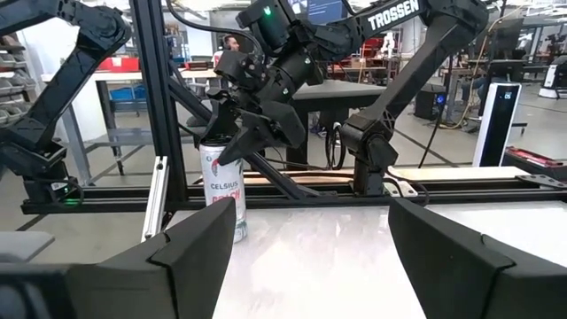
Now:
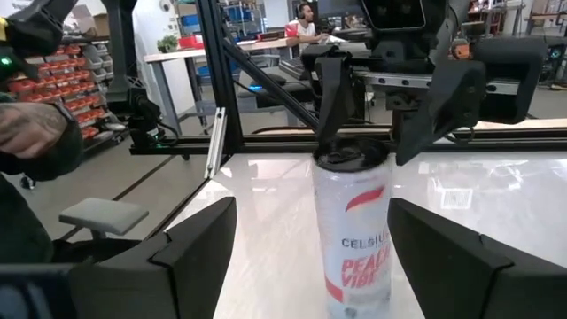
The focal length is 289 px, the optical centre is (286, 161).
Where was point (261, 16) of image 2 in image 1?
[183, 42]
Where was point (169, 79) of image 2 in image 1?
[75, 103]
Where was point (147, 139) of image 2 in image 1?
[50, 194]
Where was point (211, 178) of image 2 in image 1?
hidden
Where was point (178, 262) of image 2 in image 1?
on the gripper
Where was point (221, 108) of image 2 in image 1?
[163, 157]
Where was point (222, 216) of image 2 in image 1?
on the gripper
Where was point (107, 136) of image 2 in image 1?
out of view
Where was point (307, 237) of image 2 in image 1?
out of view
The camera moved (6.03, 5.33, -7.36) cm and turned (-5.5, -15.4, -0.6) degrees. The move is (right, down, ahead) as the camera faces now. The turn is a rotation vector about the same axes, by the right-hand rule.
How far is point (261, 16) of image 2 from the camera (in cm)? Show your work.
Same point in image 1: (183, 42)
Lens distortion: small
Without the rotation = (183, 42) rotated by (5.5, 15.4, 0.6) degrees = (263, 15)
Disparity in x = 263 - 261 = 2 px, too small to triangulate
Depth by eye ≈ 417.9 cm
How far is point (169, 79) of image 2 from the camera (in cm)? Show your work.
Same point in image 1: (75, 103)
Lens distortion: small
Without the rotation = (75, 103) rotated by (5.5, 15.4, 0.6) degrees = (174, 82)
Disparity in x = 174 - 169 = 5 px, too small to triangulate
Depth by eye ≈ 295.0 cm
